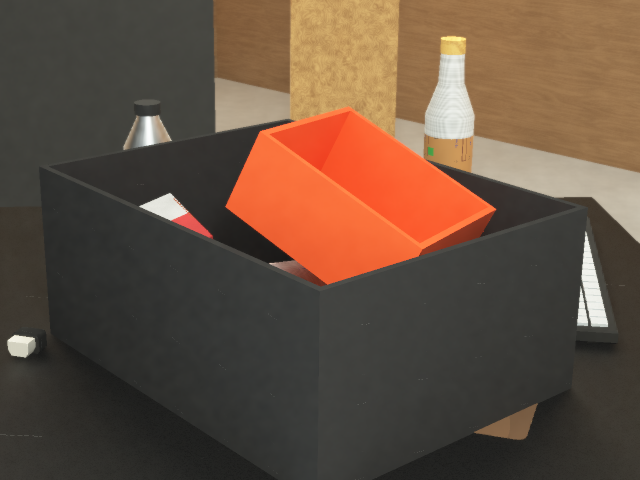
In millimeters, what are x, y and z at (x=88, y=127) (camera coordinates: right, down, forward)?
(-456, -221, 2340)

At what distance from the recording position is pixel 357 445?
0.891 metres

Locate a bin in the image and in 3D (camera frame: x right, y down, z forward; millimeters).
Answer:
(337, 216), at (14, -18, 926)

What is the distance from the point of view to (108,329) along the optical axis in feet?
3.507

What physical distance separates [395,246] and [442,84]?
1.856ft

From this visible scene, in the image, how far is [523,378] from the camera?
1.010 metres

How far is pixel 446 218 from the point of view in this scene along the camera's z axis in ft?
3.396

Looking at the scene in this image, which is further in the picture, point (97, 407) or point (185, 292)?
point (97, 407)

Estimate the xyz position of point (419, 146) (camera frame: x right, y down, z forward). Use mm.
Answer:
(350, -329, 4180)

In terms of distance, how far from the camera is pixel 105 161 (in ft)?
3.756

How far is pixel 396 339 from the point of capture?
88.8 centimetres

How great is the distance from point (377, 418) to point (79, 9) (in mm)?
1563

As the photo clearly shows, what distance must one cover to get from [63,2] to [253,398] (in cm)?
152.3

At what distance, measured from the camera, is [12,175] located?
2.358 m

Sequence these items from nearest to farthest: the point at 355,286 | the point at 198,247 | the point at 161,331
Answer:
the point at 355,286 < the point at 198,247 < the point at 161,331

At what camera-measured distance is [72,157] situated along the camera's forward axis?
2.357 metres

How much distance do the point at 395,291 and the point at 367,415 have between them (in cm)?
9.7
